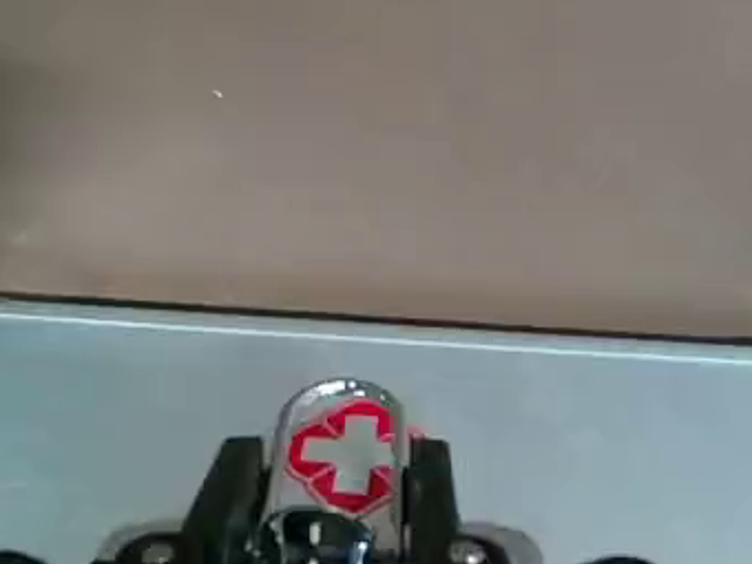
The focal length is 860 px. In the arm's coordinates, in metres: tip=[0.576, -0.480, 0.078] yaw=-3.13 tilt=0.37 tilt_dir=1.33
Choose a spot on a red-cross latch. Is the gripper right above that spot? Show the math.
Red-cross latch: pixel (339, 456)
Going straight down, the gripper lands at: (350, 427)
Offset right in the image ≈ 0.000 m
Offset up in the image ≈ 0.006 m (measured in the arm's xy plane; from this camera angle, the point appears below the landing spot)
Image right, in the arm's axes = (cos(yaw), sin(yaw)) = (cos(-3.13), sin(-3.13)) = (-1.000, -0.012)
Image up, in the arm's axes = (-sin(yaw), cos(yaw)) = (0.012, -1.000)
Move = offset right × image right + offset up × image up = 0.000 × (-1.000, -0.012) + 0.006 × (0.012, -1.000) = (0.000, -0.006) m
Goal = tip + move = (0.576, -0.480) + (0.000, -0.006) = (0.576, -0.486) m
Length of the move = √(0.000² + (-0.006)²) = 0.006 m
Lined up (within 0.02 m)? 0.006 < 0.02, so yes
